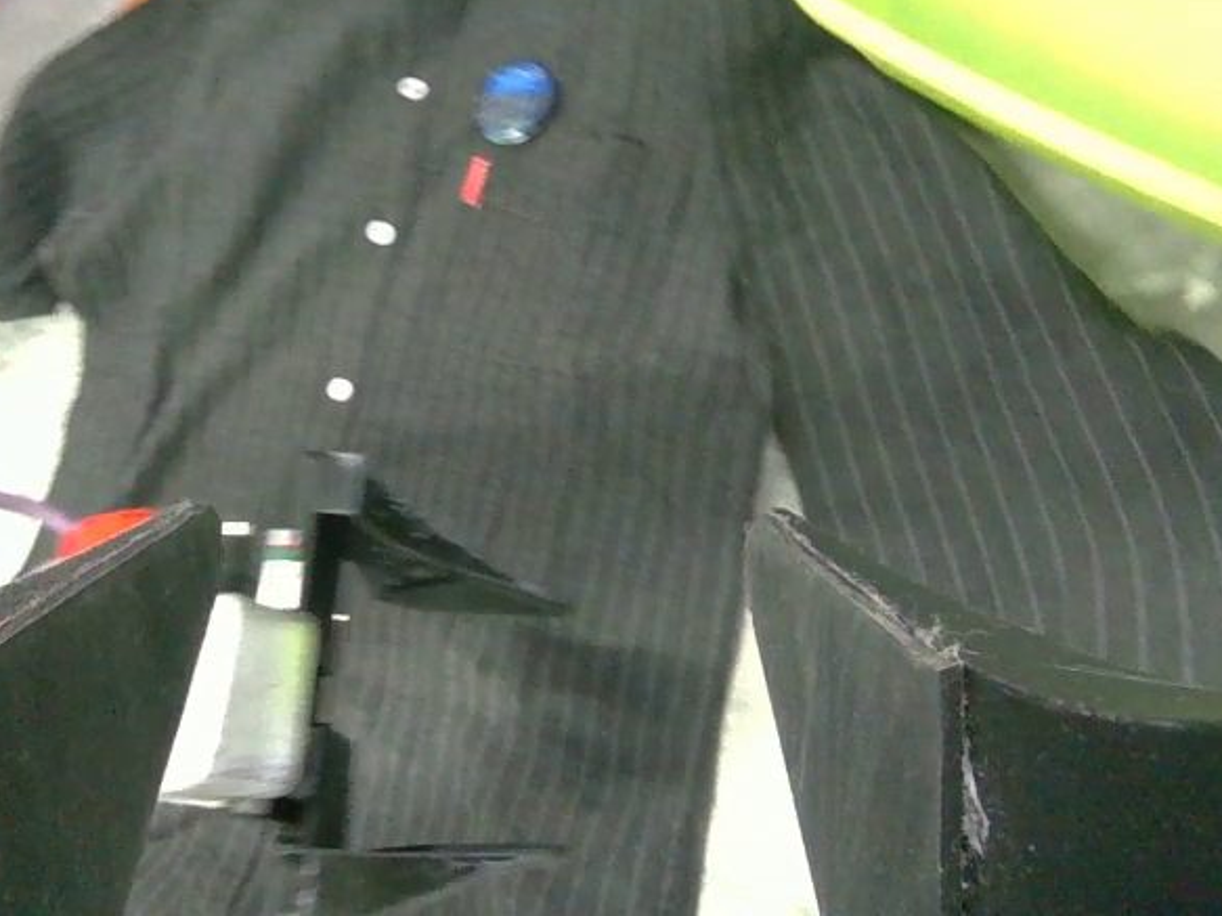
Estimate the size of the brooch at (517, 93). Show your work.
True size ≈ 4.2 cm
Opposite edges: (517, 61), (517, 143)
Apparent size = 143 - 61 = 82 px
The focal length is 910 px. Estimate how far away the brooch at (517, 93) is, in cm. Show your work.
Depth = focal length · true size / apparent size = 910 · 4.2 / 82 = 46.6 cm
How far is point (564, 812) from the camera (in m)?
0.379
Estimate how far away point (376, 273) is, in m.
0.476
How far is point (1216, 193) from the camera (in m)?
0.243
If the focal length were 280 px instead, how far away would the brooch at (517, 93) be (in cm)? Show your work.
Depth = focal length · true size / apparent size = 280 · 4.2 / 82 = 14.3 cm
